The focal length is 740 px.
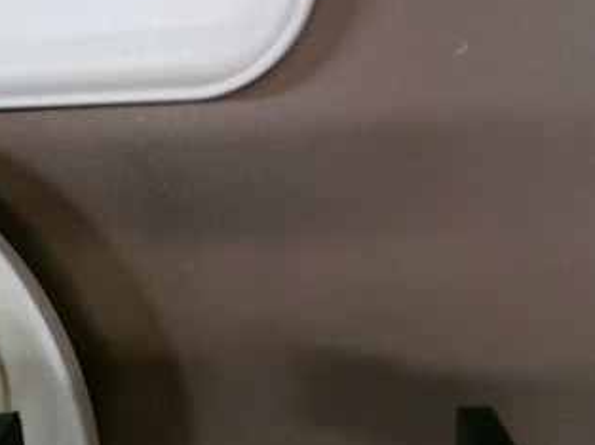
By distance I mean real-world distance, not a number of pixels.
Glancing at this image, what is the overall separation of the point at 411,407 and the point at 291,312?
3.9 cm

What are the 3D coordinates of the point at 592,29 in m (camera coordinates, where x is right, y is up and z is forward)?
(0.068, 0.044, 0.166)

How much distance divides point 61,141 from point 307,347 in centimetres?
9.3

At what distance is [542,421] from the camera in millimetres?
184

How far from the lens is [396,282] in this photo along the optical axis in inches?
7.47

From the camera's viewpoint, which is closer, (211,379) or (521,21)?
(521,21)

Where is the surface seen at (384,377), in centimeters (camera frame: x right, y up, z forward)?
(2.3, -4.0, 19.5)

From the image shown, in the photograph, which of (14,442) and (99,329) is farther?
(99,329)

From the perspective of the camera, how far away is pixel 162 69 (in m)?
0.195

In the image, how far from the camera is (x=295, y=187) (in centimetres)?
19.4

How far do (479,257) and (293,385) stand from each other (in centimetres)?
6.1

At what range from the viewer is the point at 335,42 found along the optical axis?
185 millimetres

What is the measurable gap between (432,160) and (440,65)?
0.077ft

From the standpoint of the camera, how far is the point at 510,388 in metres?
0.185

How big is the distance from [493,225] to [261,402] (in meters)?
0.080

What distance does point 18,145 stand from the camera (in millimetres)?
220

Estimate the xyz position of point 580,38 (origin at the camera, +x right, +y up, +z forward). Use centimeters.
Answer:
(6.6, 4.2, 16.7)

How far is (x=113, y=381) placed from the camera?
22.2 cm

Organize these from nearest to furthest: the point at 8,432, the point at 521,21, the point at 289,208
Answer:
the point at 8,432 < the point at 521,21 < the point at 289,208

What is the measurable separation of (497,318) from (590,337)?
0.022m

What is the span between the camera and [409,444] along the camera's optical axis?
19.5cm

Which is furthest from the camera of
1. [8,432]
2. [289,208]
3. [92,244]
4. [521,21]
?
[92,244]

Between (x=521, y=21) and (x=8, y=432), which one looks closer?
(x=8, y=432)
